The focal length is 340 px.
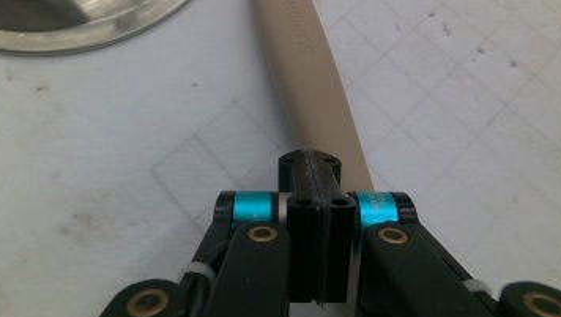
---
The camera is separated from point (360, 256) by 7.5 centimetres.
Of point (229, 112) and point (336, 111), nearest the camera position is point (336, 111).
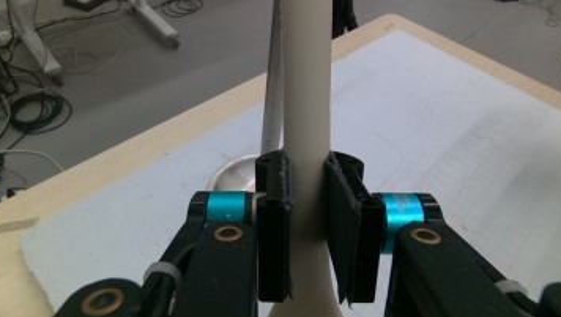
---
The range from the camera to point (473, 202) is 46.8 centimetres.
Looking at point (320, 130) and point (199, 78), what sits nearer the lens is point (320, 130).
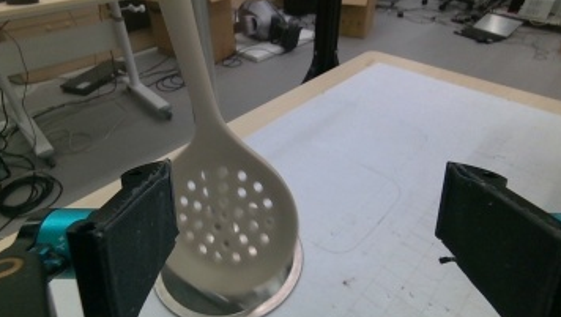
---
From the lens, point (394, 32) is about 281.8 centimetres away.
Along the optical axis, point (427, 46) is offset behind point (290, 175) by 212.0 centimetres.
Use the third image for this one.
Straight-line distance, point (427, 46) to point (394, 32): 36.4 centimetres.
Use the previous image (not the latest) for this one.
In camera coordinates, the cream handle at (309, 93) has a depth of 9.4 centimetres.
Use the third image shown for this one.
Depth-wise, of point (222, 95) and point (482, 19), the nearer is point (222, 95).
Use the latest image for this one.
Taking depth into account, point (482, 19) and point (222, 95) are 232.4 centimetres apart.
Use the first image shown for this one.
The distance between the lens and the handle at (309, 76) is 10.2 centimetres.
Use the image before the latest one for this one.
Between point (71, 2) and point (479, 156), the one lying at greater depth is point (71, 2).
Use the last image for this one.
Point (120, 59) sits 223.6 centimetres from the camera.
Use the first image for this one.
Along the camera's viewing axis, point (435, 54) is 14.1 centimetres out.
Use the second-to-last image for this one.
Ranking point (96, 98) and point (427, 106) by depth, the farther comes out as point (96, 98).
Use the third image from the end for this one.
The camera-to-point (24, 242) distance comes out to 10.9 centimetres.
